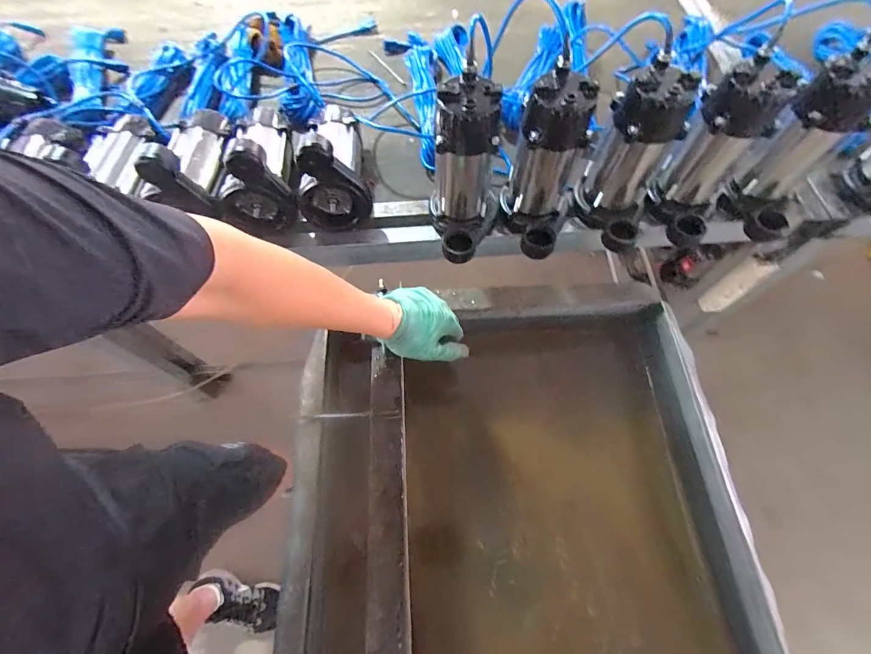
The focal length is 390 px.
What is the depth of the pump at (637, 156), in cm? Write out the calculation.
Opposite edges: (669, 51), (589, 227)
Actual span ≈ 30.0 cm
Apparent span = √((669 - 589)² + (227 - 51)²) = 193 px
Depth = focal length · actual span / apparent span = 390 · 30.0 / 193 = 60.6 cm
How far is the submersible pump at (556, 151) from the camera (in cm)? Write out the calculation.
Opposite edges: (569, 53), (520, 249)
Actual span ≈ 31.2 cm
Apparent span = √((569 - 520)² + (249 - 53)²) = 202 px
Depth = focal length · actual span / apparent span = 390 · 31.2 / 202 = 60.2 cm
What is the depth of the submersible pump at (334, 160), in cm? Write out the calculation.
Opposite edges: (327, 105), (351, 229)
Actual span ≈ 22.4 cm
Apparent span = √((351 - 327)² + (229 - 105)²) = 126 px
Depth = focal length · actual span / apparent span = 390 · 22.4 / 126 = 69.3 cm
